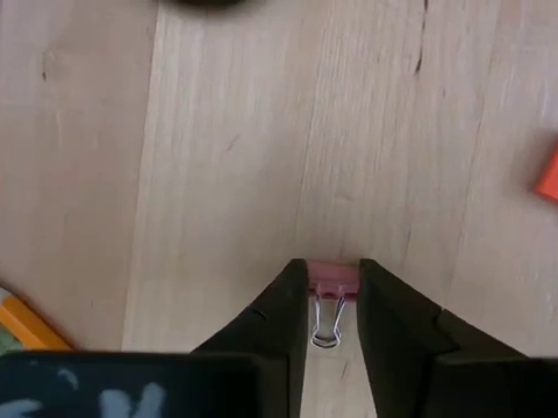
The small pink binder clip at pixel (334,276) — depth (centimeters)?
10.3 centimeters
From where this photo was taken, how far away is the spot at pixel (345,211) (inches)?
4.1 inches
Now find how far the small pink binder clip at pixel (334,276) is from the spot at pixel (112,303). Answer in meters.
0.065 meters
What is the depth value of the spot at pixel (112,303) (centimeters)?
11.0 centimeters
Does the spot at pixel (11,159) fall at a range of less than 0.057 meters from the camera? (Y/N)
N
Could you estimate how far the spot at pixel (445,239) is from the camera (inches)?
4.1 inches
